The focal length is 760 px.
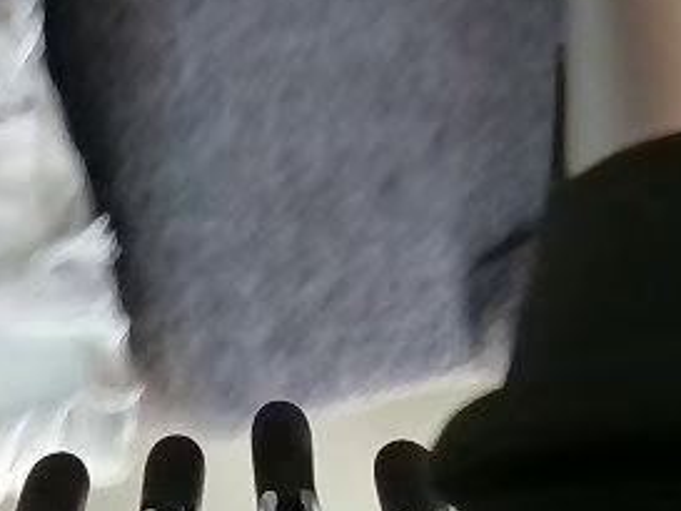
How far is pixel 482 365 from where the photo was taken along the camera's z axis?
1.345ft

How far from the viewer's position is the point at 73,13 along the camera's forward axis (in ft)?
0.926

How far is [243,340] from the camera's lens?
0.963ft

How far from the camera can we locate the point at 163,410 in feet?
0.948

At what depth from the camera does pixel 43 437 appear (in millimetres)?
245

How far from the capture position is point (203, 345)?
287 millimetres
